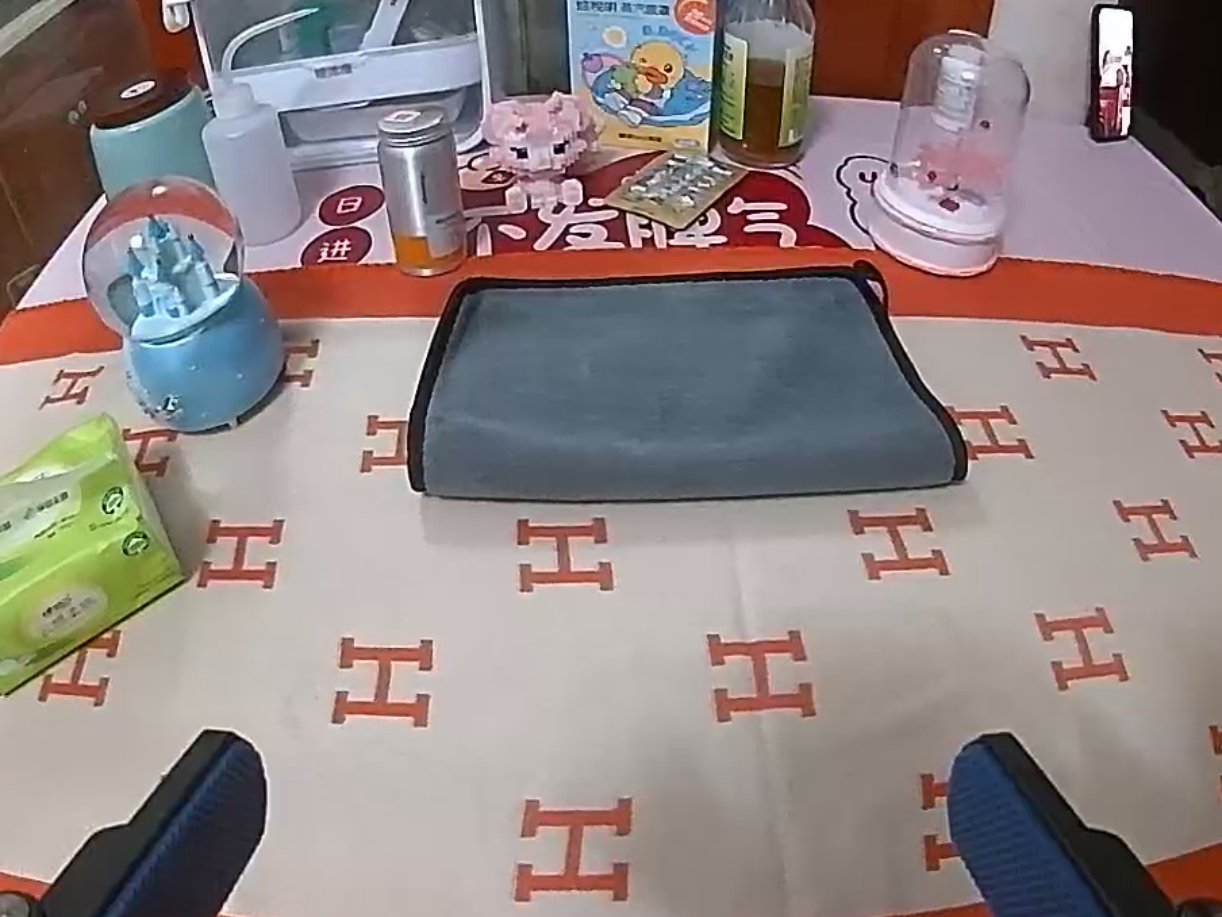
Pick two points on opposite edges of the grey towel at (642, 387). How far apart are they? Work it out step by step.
True size ~ 29.7 cm
Endpoints: (414, 397), (920, 376)
Apparent size = sqrt((920 - 414)**2 + (397 - 376)**2) = 506 px
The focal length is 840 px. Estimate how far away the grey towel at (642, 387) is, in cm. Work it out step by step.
Depth = focal length * true size / apparent size = 840 * 29.7 / 506 = 49.3 cm
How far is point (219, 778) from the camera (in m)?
0.10
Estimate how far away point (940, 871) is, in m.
0.31
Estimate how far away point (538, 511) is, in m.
0.43
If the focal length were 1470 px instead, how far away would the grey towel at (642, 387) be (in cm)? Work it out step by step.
Depth = focal length * true size / apparent size = 1470 * 29.7 / 506 = 86.3 cm
